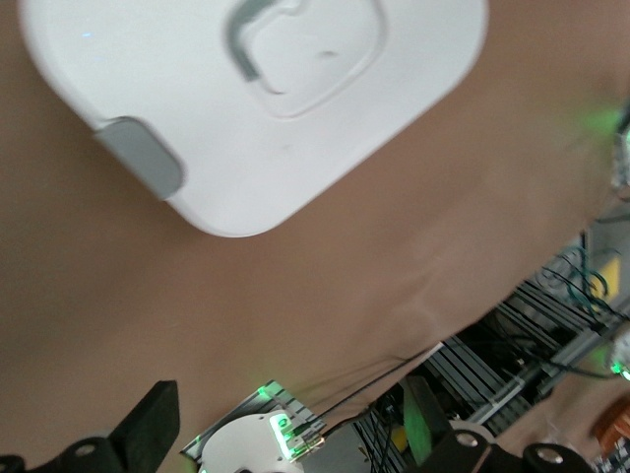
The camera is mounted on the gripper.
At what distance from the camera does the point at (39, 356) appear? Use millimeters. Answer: I'd estimate 472 mm.
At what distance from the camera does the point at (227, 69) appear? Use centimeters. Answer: 27.8 cm from the camera.
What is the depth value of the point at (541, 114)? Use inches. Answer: About 26.1 in.
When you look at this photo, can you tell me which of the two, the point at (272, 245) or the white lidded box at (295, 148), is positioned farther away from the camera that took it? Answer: The farther one is the point at (272, 245).
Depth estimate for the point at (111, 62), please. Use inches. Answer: Around 9.7 in.
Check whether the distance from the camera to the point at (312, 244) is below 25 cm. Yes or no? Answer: no
